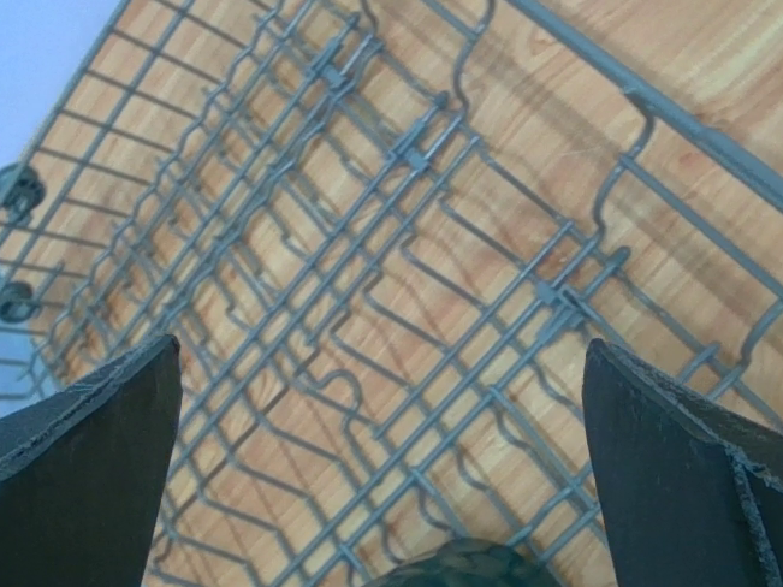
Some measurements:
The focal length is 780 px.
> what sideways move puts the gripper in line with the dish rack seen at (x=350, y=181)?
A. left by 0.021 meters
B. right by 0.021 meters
A
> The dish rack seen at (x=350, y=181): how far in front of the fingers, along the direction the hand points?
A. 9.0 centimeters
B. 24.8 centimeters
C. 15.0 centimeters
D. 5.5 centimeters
B
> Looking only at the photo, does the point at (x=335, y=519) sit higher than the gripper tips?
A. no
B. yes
A
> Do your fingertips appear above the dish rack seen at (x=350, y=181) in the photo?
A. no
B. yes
A
